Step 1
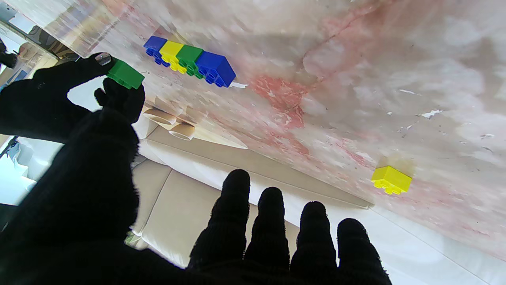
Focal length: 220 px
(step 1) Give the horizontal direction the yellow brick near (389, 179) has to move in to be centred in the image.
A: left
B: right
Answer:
A
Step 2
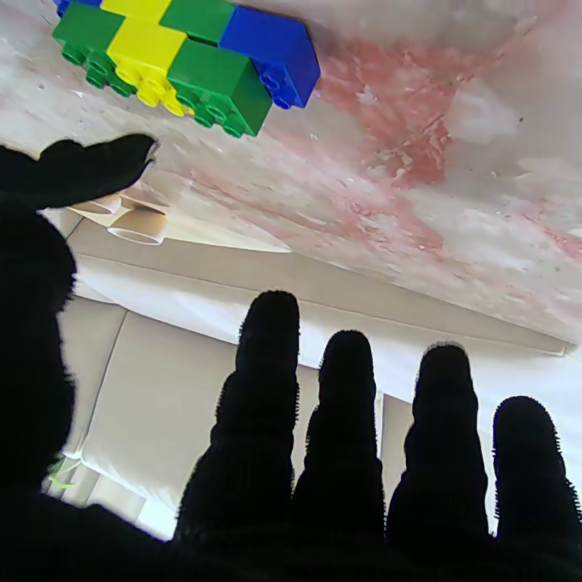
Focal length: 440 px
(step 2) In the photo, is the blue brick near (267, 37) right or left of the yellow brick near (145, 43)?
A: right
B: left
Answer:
A
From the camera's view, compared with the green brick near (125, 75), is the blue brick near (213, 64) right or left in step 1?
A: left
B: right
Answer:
B
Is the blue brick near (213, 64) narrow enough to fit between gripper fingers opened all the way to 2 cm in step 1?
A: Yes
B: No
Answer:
B
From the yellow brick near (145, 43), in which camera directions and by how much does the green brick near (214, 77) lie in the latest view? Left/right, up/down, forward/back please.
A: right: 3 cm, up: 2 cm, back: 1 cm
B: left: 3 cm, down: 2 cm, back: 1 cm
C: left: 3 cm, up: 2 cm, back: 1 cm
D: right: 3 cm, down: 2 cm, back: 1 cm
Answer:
D
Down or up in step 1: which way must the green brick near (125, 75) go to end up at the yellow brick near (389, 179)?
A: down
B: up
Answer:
A
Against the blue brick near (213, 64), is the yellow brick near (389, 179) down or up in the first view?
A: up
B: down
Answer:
B
